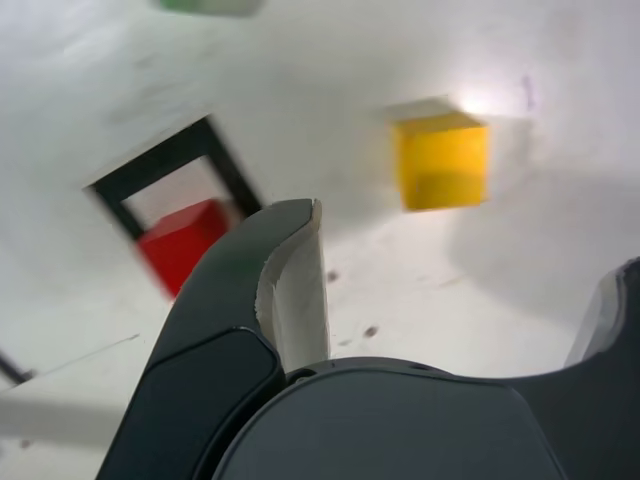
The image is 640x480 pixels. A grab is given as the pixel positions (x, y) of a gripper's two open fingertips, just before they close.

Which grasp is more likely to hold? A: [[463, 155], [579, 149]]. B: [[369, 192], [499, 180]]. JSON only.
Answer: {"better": "B", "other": "finger_hits_object"}

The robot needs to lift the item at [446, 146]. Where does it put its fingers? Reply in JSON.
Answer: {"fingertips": [[377, 162], [490, 149]]}

